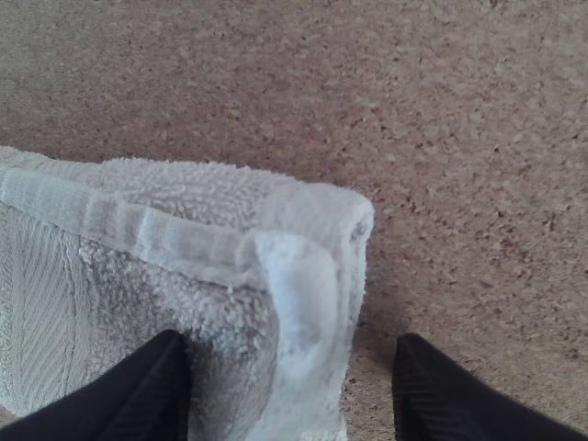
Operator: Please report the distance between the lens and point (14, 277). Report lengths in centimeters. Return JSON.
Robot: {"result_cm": 11.9}
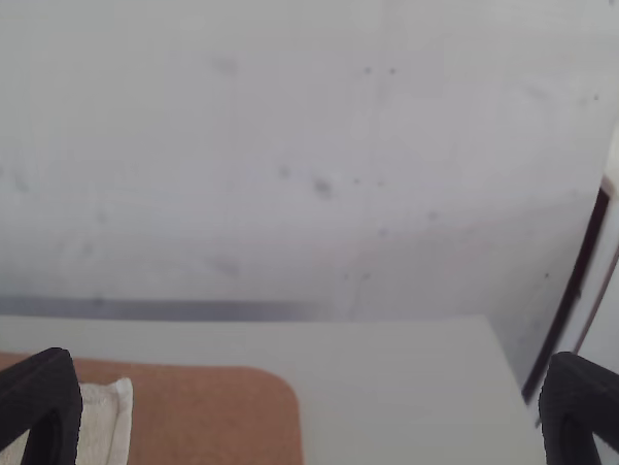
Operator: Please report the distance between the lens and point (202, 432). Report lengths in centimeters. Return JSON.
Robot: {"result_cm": 37.4}
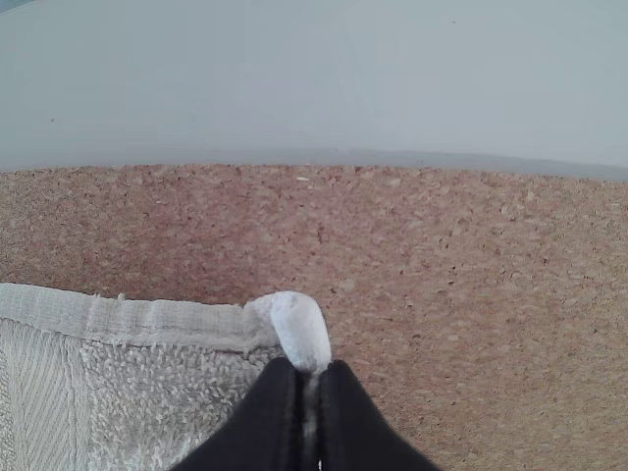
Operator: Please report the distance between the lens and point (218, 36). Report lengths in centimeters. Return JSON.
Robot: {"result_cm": 11.6}
